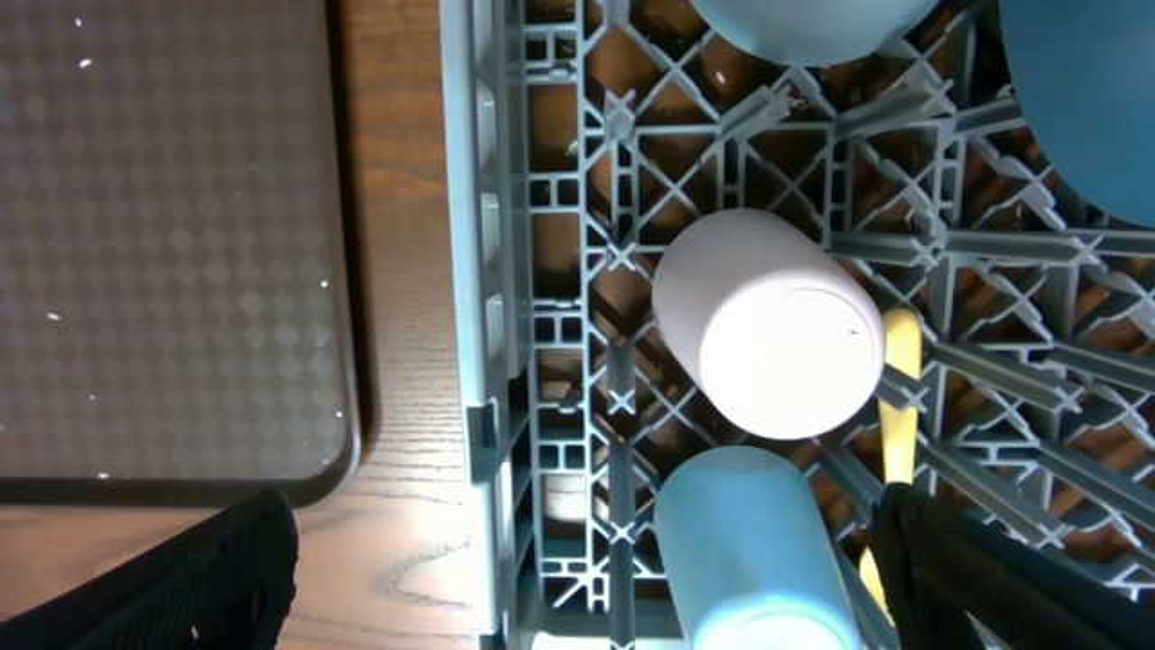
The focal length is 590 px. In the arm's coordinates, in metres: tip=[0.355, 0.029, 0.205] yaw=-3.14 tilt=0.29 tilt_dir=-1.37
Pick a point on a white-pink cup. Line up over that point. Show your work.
White-pink cup: pixel (776, 325)
Where the gripper would land: (598, 336)
Offset right in the image ≈ 0.056 m
Offset up in the image ≈ 0.023 m
Image right, in the arm's axes = (cos(yaw), sin(yaw)) = (cos(-3.14), sin(-3.14)) = (-1.000, -0.002)
Image up, in the arm's axes = (-sin(yaw), cos(yaw)) = (0.002, -1.000)
Move = offset right · image right + offset up · image up = 0.056 · (-1.000, -0.002) + 0.023 · (0.002, -1.000) = (-0.056, -0.023) m
Target = tip + move = (0.355, 0.029) + (-0.056, -0.023) = (0.299, 0.006) m
Length of the move = √((-0.056)² + (-0.023)²) = 0.061 m
Lined up before the move (within 0.02 m)? 0.061 ≥ 0.02, so no
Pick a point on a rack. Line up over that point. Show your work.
Rack: pixel (540, 362)
Where the gripper would land: (598, 336)
Offset right in the image ≈ -0.029 m
Offset up in the image ≈ -0.015 m
Image right, in the arm's axes = (cos(yaw), sin(yaw)) = (cos(-3.14), sin(-3.14)) = (-1.000, -0.002)
Image up, in the arm's axes = (-sin(yaw), cos(yaw)) = (0.002, -1.000)
Move = offset right · image right + offset up · image up = -0.029 · (-1.000, -0.002) + (-0.015) · (0.002, -1.000) = (0.029, 0.015) m
Target = tip + move = (0.355, 0.029) + (0.029, 0.015) = (0.384, 0.044) m
Length of the move = √(0.029² + 0.015²) = 0.033 m
Lined up before the move (within 0.02 m)? 0.033 ≥ 0.02, so no
